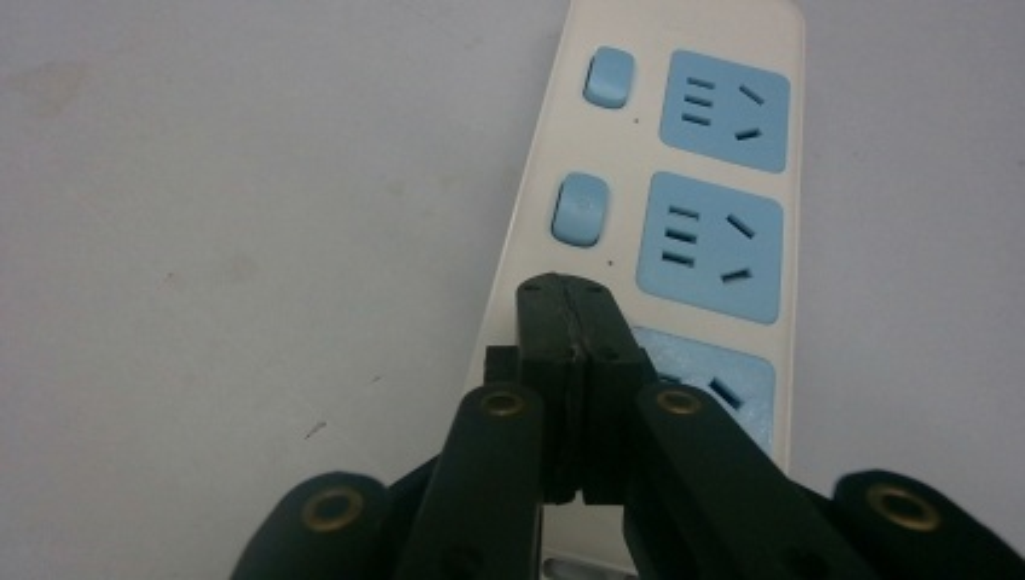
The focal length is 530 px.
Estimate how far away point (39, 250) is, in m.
0.142
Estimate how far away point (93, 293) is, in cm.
13.9
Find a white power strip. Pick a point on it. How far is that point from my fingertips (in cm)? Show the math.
Where the fingertips would meet: at (553, 320), depth ≈ 11.2 cm
White power strip: at (661, 187), depth ≈ 13.1 cm
Forward = object depth − fingertip depth = 13.1 − 11.2 = 1.9 cm
Right of the fingertips ≈ 2.8 cm
Down from the fingertips ≈ -3.2 cm
Straight-line distance = √(forward² + right² + down²) = √(1.9² + 2.8² + (-3.2)²) = 4.7 cm
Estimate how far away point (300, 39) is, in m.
0.175
